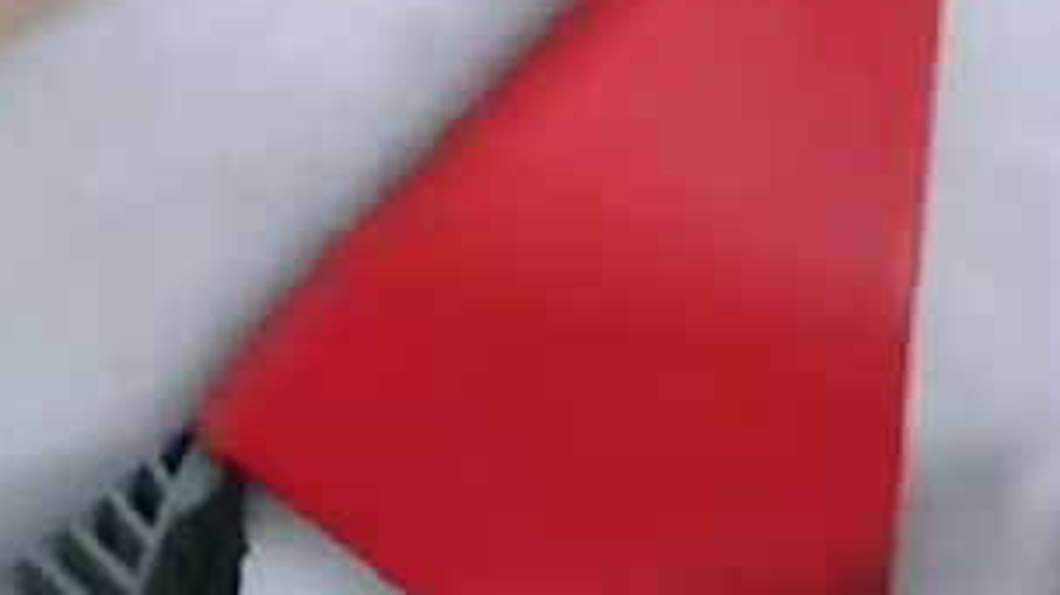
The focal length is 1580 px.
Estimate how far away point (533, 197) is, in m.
0.111
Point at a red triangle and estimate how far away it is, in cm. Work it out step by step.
Pixel: (582, 386)
Endpoints: (343, 238), (911, 288)
Size in pixels = sqrt((911 - 343)**2 + (288 - 238)**2) = 570 px
Actual size ~ 4.2 cm
Depth = focal length * actual size / size in pixels = 1580 * 4.2 / 570 = 11.6 cm
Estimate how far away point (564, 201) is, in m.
0.112
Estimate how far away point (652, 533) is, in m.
0.122
